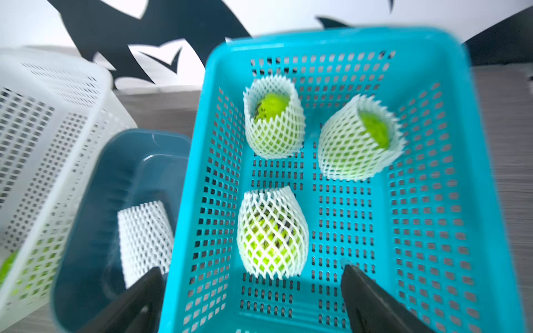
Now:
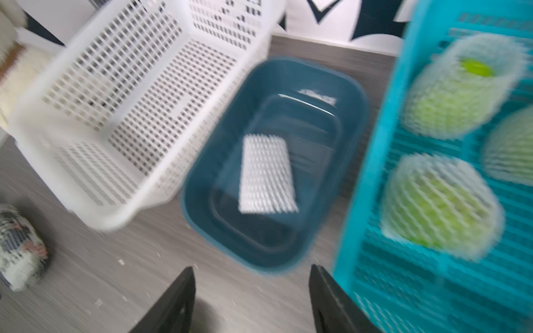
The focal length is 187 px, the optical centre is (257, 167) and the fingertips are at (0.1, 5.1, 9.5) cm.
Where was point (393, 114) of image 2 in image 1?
[194, 171]
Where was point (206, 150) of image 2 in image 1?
[79, 235]
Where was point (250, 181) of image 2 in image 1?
[129, 256]
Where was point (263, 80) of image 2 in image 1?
[125, 150]
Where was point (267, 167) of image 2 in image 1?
[140, 238]
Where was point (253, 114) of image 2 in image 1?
[129, 182]
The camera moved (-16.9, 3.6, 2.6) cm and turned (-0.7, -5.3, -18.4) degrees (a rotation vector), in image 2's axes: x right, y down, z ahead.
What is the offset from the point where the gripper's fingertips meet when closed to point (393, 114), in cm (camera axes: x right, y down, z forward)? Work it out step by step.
Match in image 1: (194, 171)
Lens distortion: small
With the camera's turn undone = (194, 171) rotated by (0.7, 5.3, 18.4) degrees = (215, 152)
Disparity in x = 215 − 393 = -178 px
Pixels from centre = 215 − 257 = -42 px
Depth = (focal length × move right − pixels from centre × move ahead) ÷ disparity = (187 × (-16.9) − (-42) × 2.6) ÷ (-178) = (-3160.3 − (-109.2)) ÷ (-178) = -3051.1 ÷ (-178) = 17.1 cm
Right of the camera ≈ 12.5 cm
Down from the camera ≈ -4.6 cm
From the fingertips = (right, down, depth) − fingertips = (12.5, -4.6, 17.1) − (0.1, 5.1, 9.5) = (12.4, -9.7, 7.6) cm
Between the fingers? no
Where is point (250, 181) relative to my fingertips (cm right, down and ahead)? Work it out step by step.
Match in image 1: (129, 256)
Lens distortion: small
With the camera's turn undone = (129, 256) rotated by (0.7, 5.3, 18.4) degrees = (134, 209)
Disparity in x = 134 − 250 = -116 px
Pixels from centre = 134 − 257 = -123 px
Depth = (focal length × move right − pixels from centre × move ahead) ÷ disparity = (187 × (-16.9) − (-123) × 2.6) ÷ (-116) = (-3160.3 − (-319.8)) ÷ (-116) = -2840.5 ÷ (-116) = 24.5 cm
Right of the camera = (x − centre x) × depth ÷ focal length = (250 − 257) × 24.5 ÷ 187 = -0.9 cm
Down from the camera = (y − centre y) × depth ÷ focal length = (181 − 167) × 24.5 ÷ 187 = 1.8 cm
From the fingertips = (right, down, depth) − fingertips = (-0.9, 1.8, 24.5) − (0.1, 5.1, 9.5) = (-1.0, -3.3, 15.0) cm
Between the fingers? no
